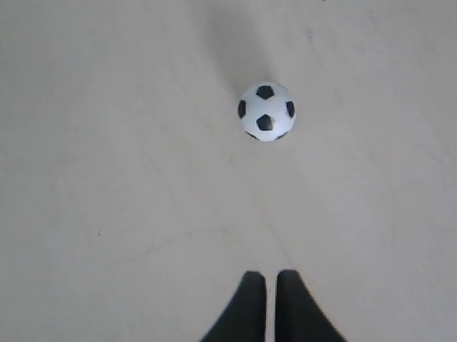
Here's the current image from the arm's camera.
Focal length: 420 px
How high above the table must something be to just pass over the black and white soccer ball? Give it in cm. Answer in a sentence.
Its top is 4.5 cm up.
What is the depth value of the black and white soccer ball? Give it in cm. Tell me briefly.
Close to 23.1 cm.
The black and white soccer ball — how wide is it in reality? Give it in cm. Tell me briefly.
Looks like 3.1 cm.
